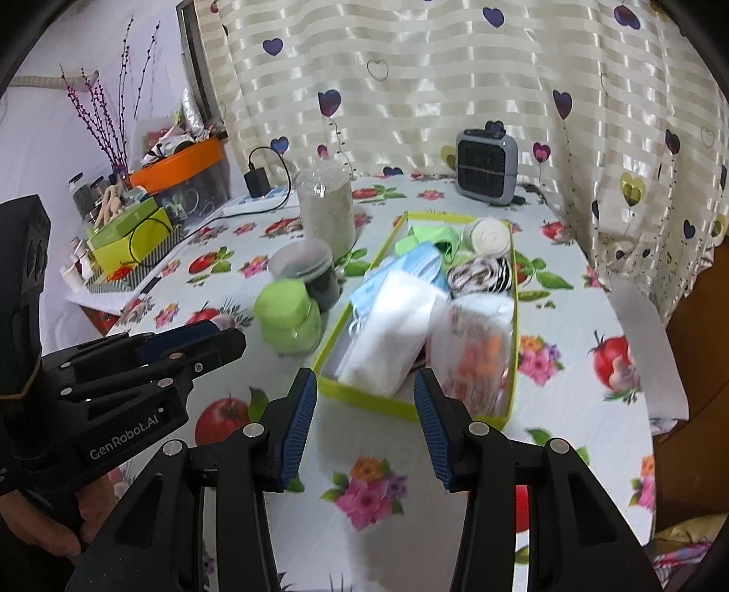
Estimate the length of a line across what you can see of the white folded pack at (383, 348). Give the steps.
True span ≈ 9.6 cm
Edge pixels: (361, 390), (421, 279)
Span in the image = √((421 − 361)² + (390 − 279)²) = 126 px
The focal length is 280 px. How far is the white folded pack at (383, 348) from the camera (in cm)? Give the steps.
Distance from the camera = focal length × true span / span in the image = 280 × 9.6 / 126 = 21.3 cm
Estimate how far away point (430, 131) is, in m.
0.514
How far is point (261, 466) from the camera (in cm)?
6.8
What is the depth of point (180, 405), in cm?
8.7
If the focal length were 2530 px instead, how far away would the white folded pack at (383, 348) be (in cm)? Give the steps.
Distance from the camera = focal length × true span / span in the image = 2530 × 9.6 / 126 = 192.8 cm
